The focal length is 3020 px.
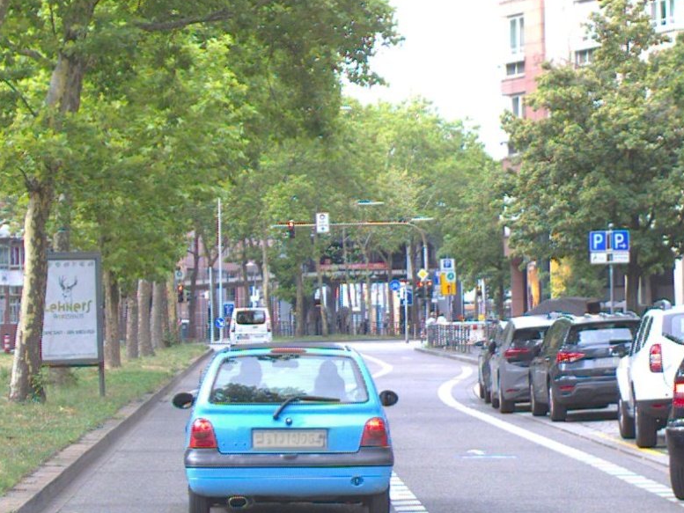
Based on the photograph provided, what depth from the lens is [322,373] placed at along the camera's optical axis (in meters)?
22.2

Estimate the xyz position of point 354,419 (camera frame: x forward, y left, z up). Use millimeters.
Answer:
(22132, -88, -1190)

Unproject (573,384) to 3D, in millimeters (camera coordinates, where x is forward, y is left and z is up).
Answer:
(43801, -3359, -1835)

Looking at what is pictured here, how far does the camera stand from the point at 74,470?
28.5 metres

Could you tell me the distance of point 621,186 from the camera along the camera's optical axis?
68.6 meters

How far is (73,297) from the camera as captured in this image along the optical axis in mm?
45937

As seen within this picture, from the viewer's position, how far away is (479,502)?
83.4 feet

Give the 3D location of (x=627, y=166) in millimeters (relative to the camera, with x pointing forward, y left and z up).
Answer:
(68666, -6461, 2012)

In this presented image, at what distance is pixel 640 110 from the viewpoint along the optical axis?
6827 cm

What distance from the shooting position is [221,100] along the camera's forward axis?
67.1 metres

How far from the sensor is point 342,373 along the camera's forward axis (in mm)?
22135

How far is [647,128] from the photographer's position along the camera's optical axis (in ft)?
226
